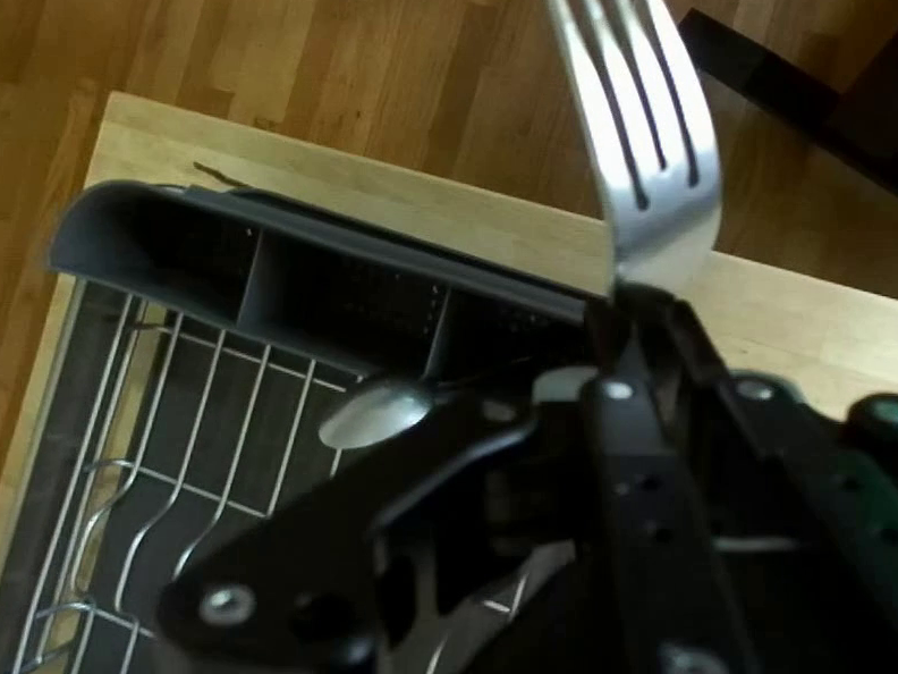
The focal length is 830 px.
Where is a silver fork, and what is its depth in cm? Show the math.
Location: (628, 65)
Endpoints: (584, 132), (705, 103)
Span in the image = √((705 - 584)² + (132 - 103)²) = 124 px
Real span ≈ 2.2 cm
Depth = focal length · real span / span in the image = 830 · 2.2 / 124 = 14.7 cm
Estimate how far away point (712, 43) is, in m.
1.246
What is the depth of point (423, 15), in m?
1.501
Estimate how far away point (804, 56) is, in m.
1.342
